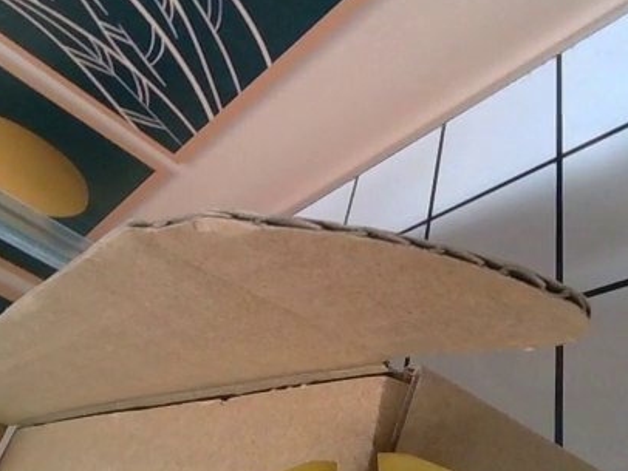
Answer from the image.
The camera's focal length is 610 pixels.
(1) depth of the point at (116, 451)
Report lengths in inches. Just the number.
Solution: 6.7
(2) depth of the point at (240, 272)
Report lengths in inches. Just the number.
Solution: 3.5
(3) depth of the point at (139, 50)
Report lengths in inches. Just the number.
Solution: 21.7
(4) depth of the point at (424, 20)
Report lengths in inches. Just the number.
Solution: 18.0
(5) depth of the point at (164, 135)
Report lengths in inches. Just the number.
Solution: 24.9
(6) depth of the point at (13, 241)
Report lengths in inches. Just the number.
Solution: 31.5
